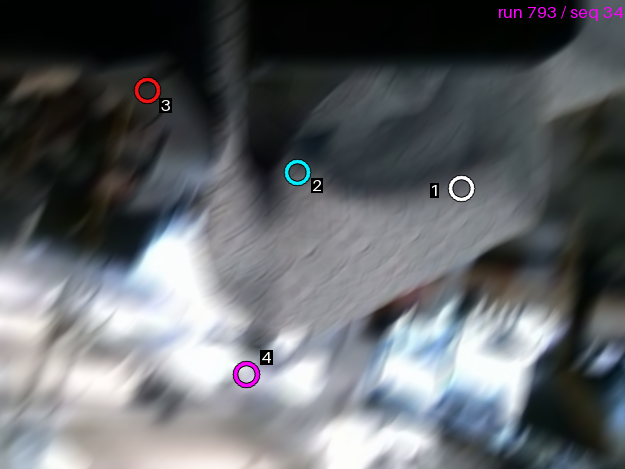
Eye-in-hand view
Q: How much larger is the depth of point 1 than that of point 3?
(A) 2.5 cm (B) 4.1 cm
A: B
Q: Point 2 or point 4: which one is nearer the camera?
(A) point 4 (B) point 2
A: B
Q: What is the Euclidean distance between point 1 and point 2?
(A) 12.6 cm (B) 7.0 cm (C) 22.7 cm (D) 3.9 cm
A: D
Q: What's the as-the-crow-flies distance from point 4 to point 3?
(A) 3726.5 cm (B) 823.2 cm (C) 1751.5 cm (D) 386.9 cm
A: D
